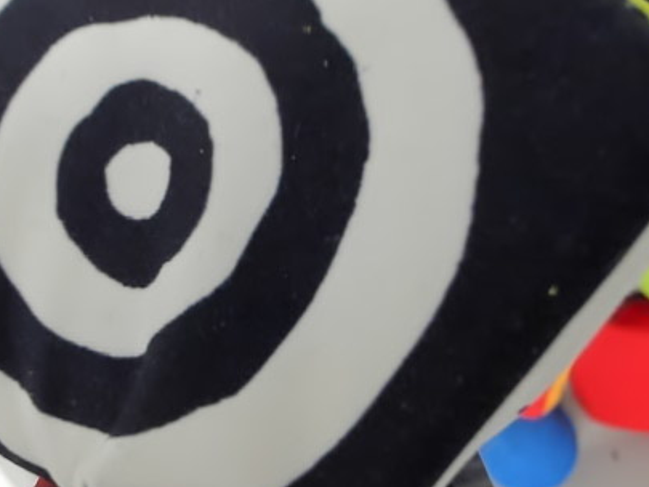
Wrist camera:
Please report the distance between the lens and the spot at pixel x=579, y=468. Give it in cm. 53.5
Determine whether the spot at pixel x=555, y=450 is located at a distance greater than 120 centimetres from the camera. No
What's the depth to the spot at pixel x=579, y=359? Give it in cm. 50.8
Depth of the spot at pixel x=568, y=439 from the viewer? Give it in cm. 49.3
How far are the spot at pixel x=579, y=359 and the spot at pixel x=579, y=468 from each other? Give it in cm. 7.9
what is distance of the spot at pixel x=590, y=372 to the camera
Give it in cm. 50.8
